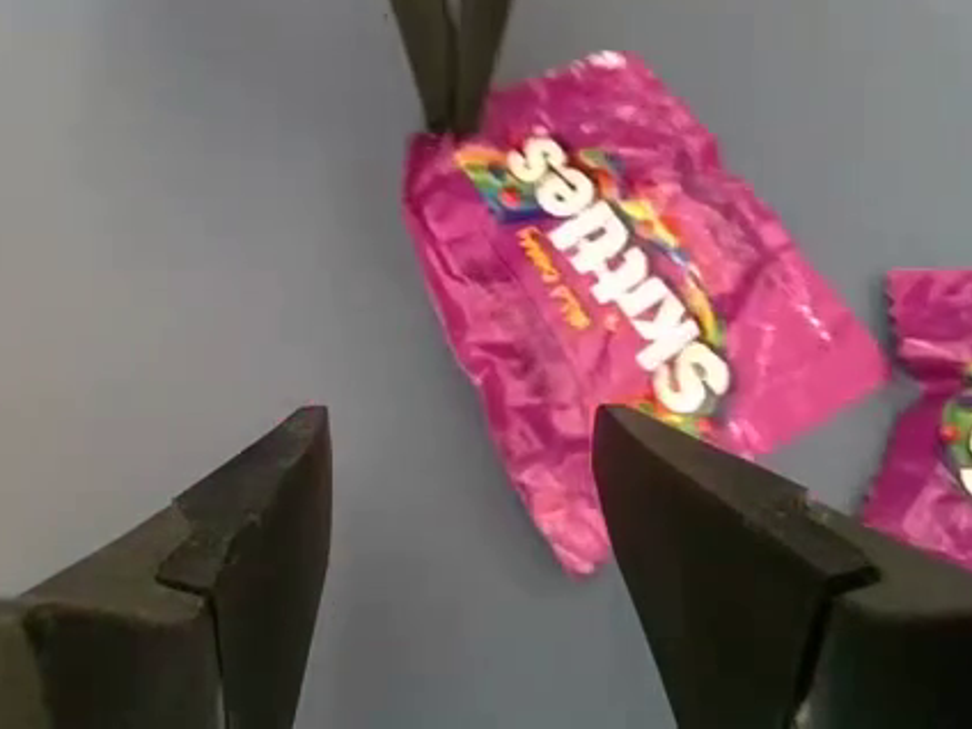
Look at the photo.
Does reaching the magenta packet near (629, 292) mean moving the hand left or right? Easy: right.
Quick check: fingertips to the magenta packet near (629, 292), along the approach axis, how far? Still 3.1 centimeters.
